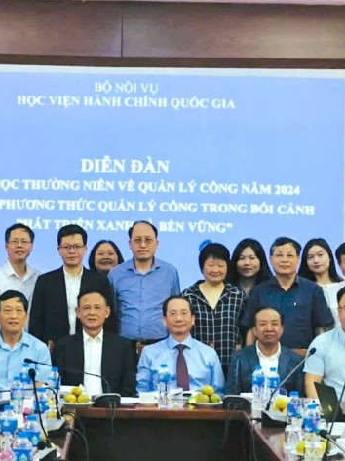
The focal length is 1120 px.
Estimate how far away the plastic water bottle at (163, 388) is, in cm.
541.0
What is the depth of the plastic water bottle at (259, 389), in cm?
512.5
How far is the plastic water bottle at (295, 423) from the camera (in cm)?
448.0
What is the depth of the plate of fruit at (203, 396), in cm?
537.9
